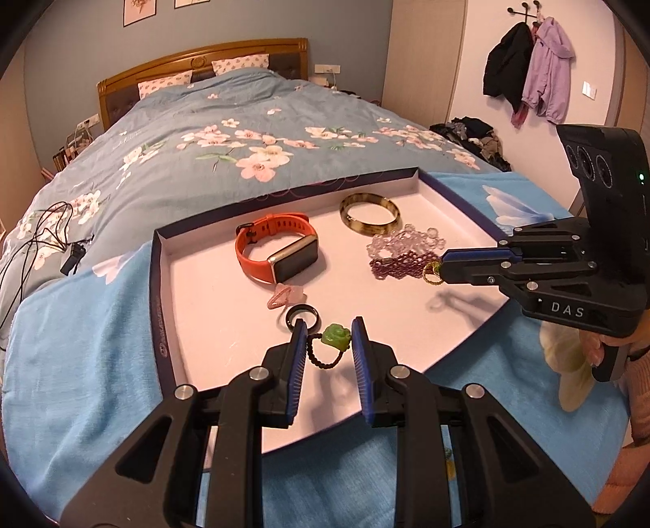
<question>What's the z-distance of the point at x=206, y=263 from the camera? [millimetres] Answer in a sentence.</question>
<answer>From where the picture was taken, the point at x=206, y=263 is about 194 millimetres away.</answer>
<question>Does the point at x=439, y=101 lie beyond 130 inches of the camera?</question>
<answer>No</answer>
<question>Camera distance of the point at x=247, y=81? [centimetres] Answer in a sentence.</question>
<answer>The depth of the point at x=247, y=81 is 129.5 centimetres.</answer>
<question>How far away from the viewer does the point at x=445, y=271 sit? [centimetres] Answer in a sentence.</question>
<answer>The point at x=445, y=271 appears at a camera distance of 16.2 centimetres.</answer>
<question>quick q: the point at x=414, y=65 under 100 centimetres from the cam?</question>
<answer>No</answer>
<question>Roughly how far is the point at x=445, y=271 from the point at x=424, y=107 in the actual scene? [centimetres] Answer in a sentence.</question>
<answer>Going straight from the point at x=445, y=271 to the point at x=424, y=107 covers 224.0 centimetres.</answer>
